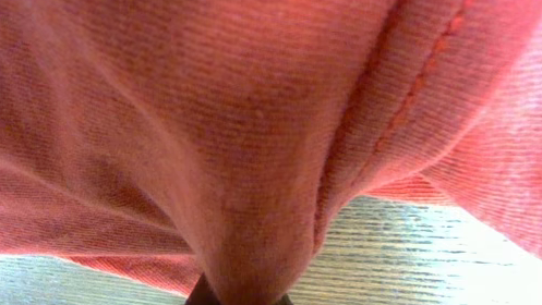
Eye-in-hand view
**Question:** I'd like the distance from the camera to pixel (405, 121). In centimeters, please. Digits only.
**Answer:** 6.5

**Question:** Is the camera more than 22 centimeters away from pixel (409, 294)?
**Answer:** No.

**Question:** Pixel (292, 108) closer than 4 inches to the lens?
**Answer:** Yes.

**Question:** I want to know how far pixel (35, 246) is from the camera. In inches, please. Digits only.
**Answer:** 4.1

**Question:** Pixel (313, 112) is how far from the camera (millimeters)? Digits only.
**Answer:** 64

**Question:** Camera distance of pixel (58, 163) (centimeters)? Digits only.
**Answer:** 8.4

